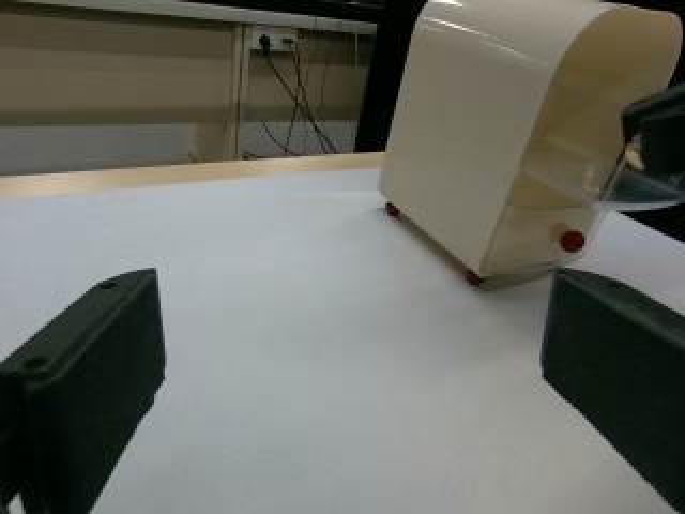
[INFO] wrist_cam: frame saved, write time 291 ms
How far would I have to move to get from the spot at <632, 48> to the cream box located at <493, 129> in a straight line? Answer in a sentence. Answer: The estimated distance from the cream box located at <493, 129> to the spot at <632, 48> is 0.116 m.
Does the spot at <643, 337> lie beyond 0.03 m of the camera? Write 1 for yes and 0 for no. Answer: 1
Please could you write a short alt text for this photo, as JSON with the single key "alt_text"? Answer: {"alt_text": "A cream container with a rounded top on a white surface, seen between dark gripper fingers."}
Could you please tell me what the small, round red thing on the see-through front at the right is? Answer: It looks like a knob for pulling open a clear drawer.
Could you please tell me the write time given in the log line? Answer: The write time in the log line is 291 ms.
Estimate depth: the cream box located at <493, 129>. Answer in a sentence. Answer: The cream box located at <493, 129> lies at roughly 0.339 m from the camera.
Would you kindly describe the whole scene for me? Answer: A cream container with a rounded top, clear front parts and small red feet stands on a white surface. Dark gripper fingers reach in from the left and right, and another dark piece is at the upper right. In the background there are cables plugged into a socket beneath a desk or counter.
